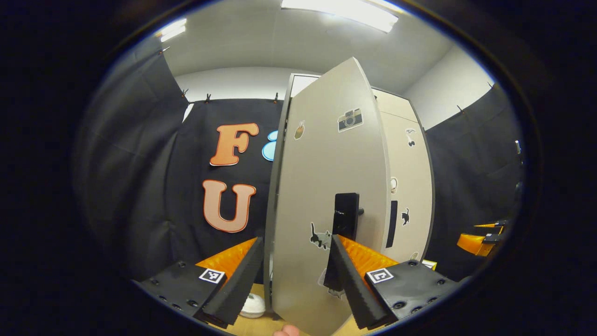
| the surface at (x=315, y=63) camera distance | 56 in |
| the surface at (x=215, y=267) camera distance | 3 in |
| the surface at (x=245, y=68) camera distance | 58 in |
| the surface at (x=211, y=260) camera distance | 3 in |
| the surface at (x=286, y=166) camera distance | 14 in |
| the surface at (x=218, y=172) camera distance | 31 in |
